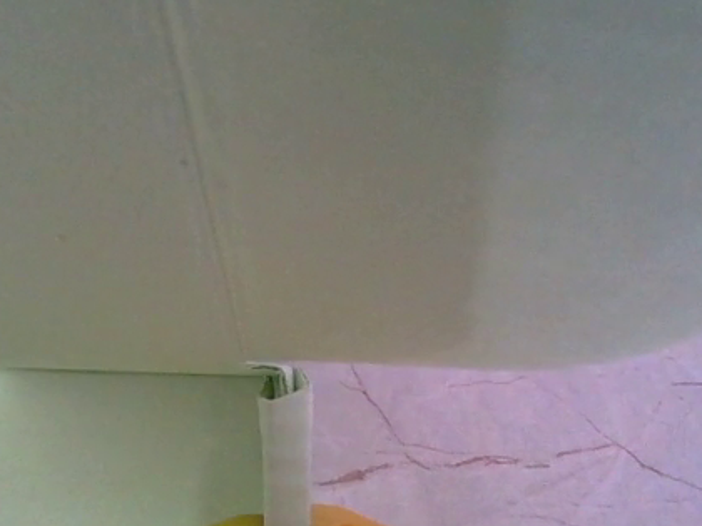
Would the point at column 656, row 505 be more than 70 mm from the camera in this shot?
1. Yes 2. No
1
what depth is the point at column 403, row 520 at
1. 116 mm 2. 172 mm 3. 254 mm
1
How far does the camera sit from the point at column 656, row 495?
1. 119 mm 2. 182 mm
1
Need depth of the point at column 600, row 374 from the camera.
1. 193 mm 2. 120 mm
2
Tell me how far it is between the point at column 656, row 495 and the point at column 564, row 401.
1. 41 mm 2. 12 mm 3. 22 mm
3
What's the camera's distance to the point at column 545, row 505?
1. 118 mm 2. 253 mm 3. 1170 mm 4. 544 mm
1
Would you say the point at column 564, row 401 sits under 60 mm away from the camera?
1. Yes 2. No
2
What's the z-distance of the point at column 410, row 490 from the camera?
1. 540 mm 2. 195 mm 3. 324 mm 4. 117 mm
4
